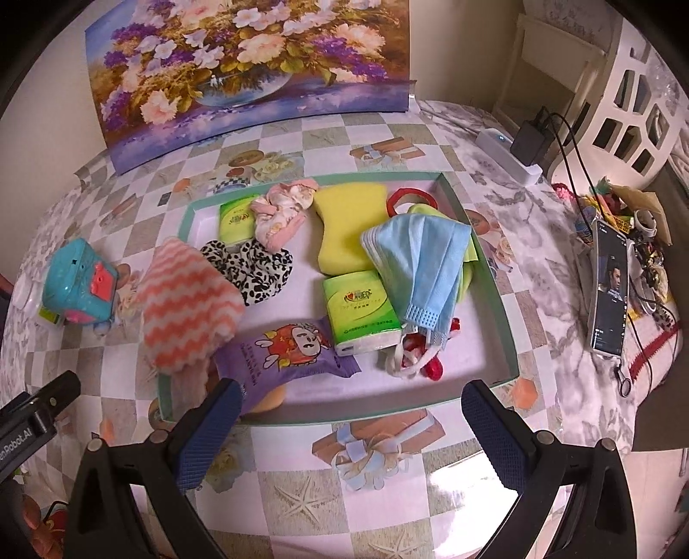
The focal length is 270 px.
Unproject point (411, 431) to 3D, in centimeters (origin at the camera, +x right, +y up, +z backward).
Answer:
(5.0, -10.2, -18.8)

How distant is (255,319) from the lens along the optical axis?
0.731ft

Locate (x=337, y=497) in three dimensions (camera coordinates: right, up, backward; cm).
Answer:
(-0.9, -15.3, -16.6)

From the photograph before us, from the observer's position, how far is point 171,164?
33.1 centimetres

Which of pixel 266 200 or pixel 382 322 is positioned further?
pixel 266 200

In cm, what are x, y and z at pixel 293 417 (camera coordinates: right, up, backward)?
(-4.4, -9.0, -19.1)

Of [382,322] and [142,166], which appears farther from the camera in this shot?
[142,166]

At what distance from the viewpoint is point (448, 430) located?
187 mm

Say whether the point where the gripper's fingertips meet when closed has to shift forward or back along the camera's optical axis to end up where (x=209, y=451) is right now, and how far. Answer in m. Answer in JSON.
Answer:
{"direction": "back", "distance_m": 0.057}

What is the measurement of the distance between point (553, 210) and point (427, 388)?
13.19 inches

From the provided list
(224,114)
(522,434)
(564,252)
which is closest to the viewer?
(522,434)

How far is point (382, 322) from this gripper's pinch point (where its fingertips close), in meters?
0.060

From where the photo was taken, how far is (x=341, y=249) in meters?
0.216

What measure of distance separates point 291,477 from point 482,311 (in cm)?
21.9

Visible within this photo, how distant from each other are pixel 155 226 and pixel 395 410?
36.0 cm

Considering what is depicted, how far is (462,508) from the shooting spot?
15.7cm

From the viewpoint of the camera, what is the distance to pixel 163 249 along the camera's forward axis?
200 millimetres

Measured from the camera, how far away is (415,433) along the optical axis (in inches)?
7.37

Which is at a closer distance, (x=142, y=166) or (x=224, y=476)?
(x=224, y=476)

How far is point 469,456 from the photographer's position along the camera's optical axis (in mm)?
177

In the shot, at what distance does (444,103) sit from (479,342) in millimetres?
495

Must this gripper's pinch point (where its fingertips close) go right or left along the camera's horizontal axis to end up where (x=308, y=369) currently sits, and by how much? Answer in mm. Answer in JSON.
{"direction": "left", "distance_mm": 28}

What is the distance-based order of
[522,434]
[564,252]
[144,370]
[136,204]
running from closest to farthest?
[522,434], [144,370], [564,252], [136,204]

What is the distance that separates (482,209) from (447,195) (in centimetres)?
5.7

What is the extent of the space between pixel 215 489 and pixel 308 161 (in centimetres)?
37.9

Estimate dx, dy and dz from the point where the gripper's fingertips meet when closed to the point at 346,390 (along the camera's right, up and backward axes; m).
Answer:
(-0.003, -0.032, -0.071)

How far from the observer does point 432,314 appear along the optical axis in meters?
0.173
